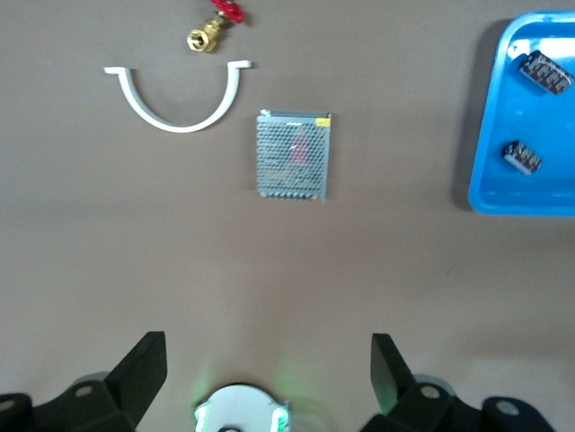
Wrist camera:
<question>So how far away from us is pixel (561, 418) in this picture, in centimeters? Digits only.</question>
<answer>69.3</answer>
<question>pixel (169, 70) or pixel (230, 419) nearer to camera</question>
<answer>pixel (169, 70)</answer>
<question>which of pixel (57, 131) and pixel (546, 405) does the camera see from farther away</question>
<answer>pixel (546, 405)</answer>
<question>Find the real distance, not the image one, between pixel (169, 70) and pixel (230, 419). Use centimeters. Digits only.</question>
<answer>60.6</answer>
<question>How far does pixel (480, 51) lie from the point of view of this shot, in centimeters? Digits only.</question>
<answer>46.5</answer>
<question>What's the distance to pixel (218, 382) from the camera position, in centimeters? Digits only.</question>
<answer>70.3</answer>
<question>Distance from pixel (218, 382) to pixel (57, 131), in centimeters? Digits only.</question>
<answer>54.1</answer>
